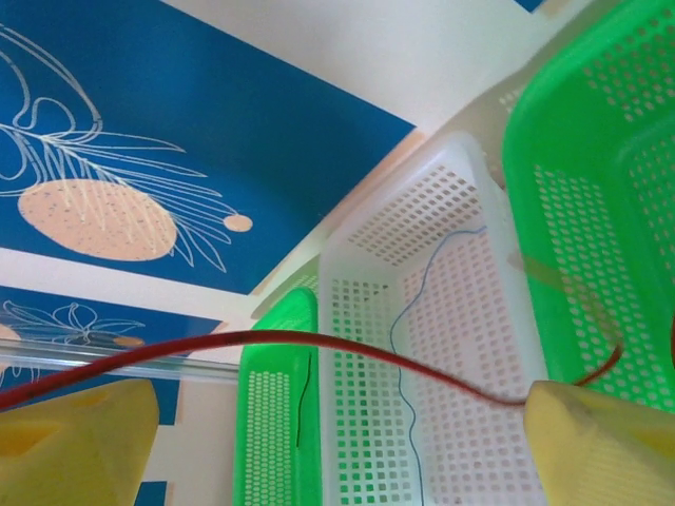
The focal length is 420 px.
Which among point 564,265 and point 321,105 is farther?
point 321,105

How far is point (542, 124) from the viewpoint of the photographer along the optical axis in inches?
12.62

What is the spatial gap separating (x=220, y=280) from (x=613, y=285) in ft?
1.662

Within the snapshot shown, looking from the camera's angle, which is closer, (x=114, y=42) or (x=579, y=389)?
(x=579, y=389)

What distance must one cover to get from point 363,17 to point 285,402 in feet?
1.971

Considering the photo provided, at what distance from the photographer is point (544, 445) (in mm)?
87

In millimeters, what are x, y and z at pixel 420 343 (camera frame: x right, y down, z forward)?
(99, 106, 485)

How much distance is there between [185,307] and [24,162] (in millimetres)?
365

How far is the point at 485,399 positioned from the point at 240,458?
42.4 cm

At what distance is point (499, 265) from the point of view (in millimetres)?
295

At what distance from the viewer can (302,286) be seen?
59.6 centimetres

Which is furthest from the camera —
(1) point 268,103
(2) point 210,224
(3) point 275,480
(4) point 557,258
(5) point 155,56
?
(3) point 275,480

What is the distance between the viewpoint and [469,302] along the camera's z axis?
436 mm

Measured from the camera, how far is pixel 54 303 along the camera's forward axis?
2.205 ft

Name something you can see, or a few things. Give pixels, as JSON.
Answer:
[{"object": "curving red strand", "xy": [348, 342]}, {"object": "thin blue cable", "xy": [390, 335]}]

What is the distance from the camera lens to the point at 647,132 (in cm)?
32.0

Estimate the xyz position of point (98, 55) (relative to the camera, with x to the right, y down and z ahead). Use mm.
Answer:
(-177, -148, 307)

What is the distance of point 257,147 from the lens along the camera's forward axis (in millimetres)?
398
